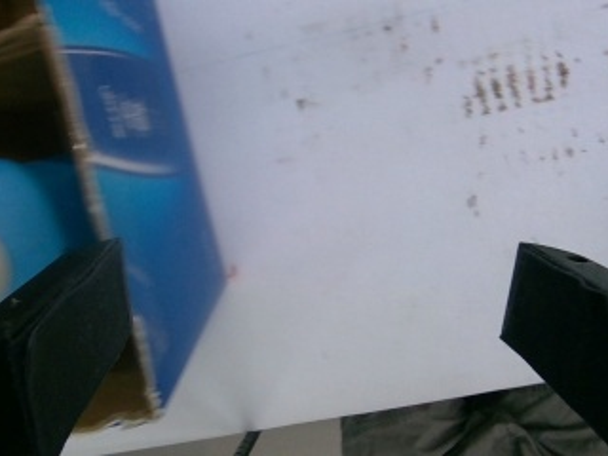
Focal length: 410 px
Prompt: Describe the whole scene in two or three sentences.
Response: A worn white surface with brownish marks fills most of the view, and an open blue cardboard box stands on the left with something blue inside it. Two dark gripper fingers reach in from the left and right edges. Beyond the edge of the surface, at the bottom, there is some dark, wrinkled fabric.

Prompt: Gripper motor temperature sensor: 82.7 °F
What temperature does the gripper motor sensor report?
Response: 82.7 °F

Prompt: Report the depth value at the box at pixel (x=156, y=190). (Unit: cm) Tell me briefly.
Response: That's 20.6 centimetres.

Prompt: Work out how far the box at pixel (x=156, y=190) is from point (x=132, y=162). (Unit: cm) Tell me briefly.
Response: That's roughly 2.9 centimetres.

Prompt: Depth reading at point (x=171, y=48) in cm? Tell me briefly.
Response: 28.1 centimetres or so.

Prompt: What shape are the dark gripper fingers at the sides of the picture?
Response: Blocky and angular

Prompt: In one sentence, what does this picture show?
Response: It shows a close view from a gripper over a marked white surface, with an open blue cardboard carton at the left.

